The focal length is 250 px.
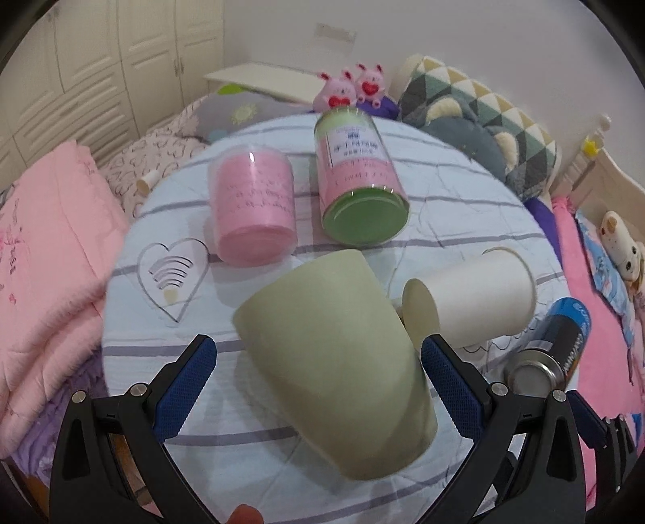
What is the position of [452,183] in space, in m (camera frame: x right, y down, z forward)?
(0.180, -0.108, 0.283)

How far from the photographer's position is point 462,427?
6.3 centimetres

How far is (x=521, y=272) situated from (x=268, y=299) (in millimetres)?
167

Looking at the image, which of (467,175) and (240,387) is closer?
(240,387)

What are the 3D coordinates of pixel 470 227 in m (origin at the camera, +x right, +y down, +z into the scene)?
(0.175, -0.042, 0.243)

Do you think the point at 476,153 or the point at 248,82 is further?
the point at 248,82

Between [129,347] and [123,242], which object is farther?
[123,242]

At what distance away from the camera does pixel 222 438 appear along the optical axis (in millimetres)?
116

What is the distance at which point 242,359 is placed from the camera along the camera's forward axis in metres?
0.145

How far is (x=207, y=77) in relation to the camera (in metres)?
1.045

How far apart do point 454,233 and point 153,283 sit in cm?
28.4

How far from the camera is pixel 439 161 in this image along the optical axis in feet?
1.002

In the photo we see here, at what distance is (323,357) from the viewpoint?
93mm

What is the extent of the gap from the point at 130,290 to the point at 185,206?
91mm

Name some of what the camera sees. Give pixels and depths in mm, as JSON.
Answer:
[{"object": "white paper cup", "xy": [472, 300], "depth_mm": 131}, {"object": "pink tub", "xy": [253, 213], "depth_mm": 145}, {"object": "green-lidded jar", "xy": [360, 189], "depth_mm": 156}]

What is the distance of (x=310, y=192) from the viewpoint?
23.2 centimetres

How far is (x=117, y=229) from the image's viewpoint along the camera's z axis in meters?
0.468

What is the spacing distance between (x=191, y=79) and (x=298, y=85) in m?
0.954
